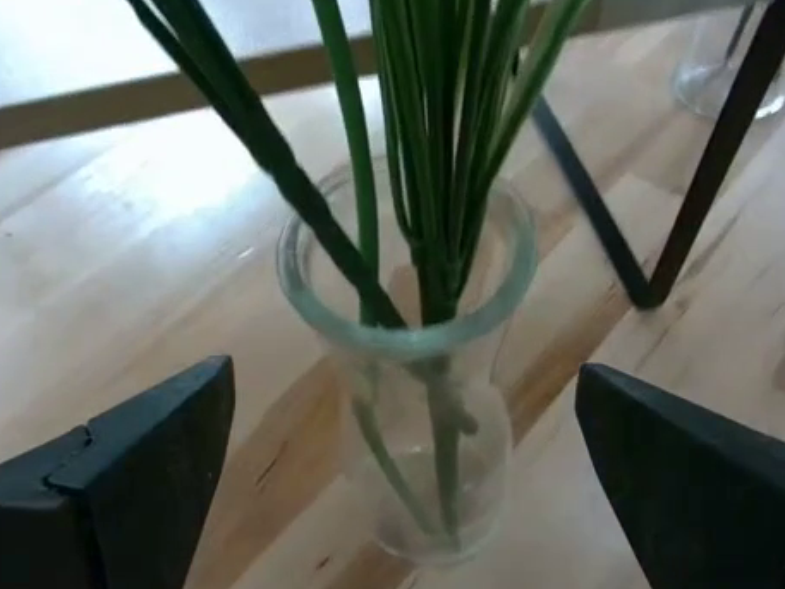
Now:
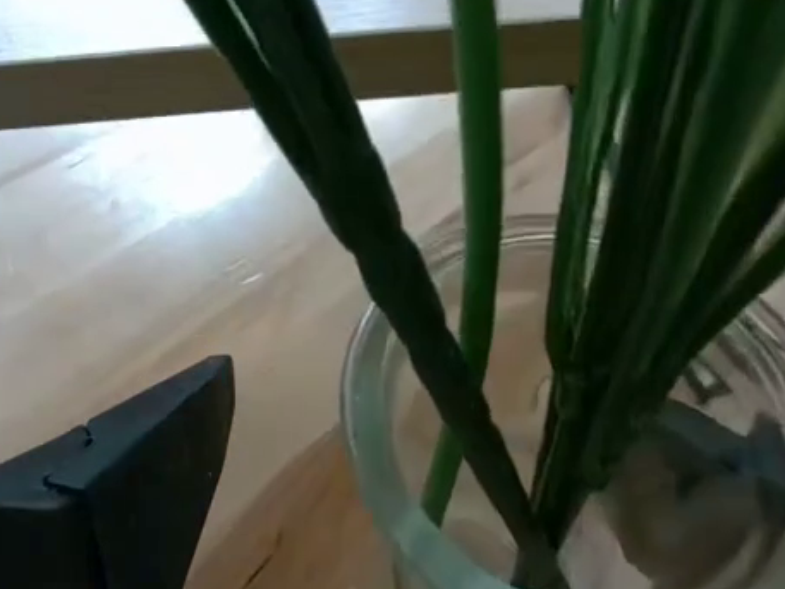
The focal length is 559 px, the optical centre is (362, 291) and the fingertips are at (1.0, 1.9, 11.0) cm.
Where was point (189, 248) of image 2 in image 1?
[193, 233]
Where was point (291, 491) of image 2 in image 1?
[291, 409]
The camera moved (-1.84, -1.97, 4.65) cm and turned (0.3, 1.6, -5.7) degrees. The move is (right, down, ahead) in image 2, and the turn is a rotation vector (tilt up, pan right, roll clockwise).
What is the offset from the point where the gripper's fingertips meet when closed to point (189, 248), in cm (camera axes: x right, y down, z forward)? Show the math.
Same point in image 1: (193, 233)
Lens distortion: small
With the camera's turn undone = (193, 233) rotated by (-0.3, -1.6, 5.7) degrees = (182, 218)
Disparity in y = 218 − 248 = -30 px
Pixels from centre = 218 − 291 = -73 px
Depth = (focal length × move down − pixels from centre × move ahead) / disparity = (559 × (-1.97) − (-73) × 4.65) / (-30) = (-1101.23 − (-339.45)) / (-30) = -761.78 / (-30) = 25.4 cm
Right of the camera = (x − centre x) × depth / focal length = (189 − 362) × 25.4 / 559 = -7.9 cm
Down from the camera = (y − centre y) × depth / focal length = (248 − 291) × 25.4 / 559 = -2.0 cm
Offset = (right, down, depth) − fingertips = (-7.9, -2.0, 25.4) − (1.0, 1.9, 11.0) = (-8.9, -3.9, 14.4) cm
Between the fingers? no
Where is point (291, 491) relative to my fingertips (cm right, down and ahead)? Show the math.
Same point in image 1: (291, 409)
Lens distortion: small
With the camera's turn undone = (291, 409) rotated by (-0.3, -1.6, 5.7) degrees = (263, 404)
Disparity in y = 404 − 491 = -87 px
Pixels from centre = 404 − 291 = 113 px
Depth = (focal length × move down − pixels from centre × move ahead) / disparity = (559 × (-1.97) − 113 × 4.65) / (-87) = (-1101.23 − 525.45) / (-87) = -1626.68 / (-87) = 18.7 cm
Right of the camera = (x − centre x) × depth / focal length = (291 − 362) × 18.7 / 559 = -2.4 cm
Down from the camera = (y − centre y) × depth / focal length = (491 − 291) × 18.7 / 559 = 6.7 cm
Offset = (right, down, depth) − fingertips = (-2.4, 6.7, 18.7) − (1.0, 1.9, 11.0) = (-3.4, 4.8, 7.7) cm
Between the fingers? no
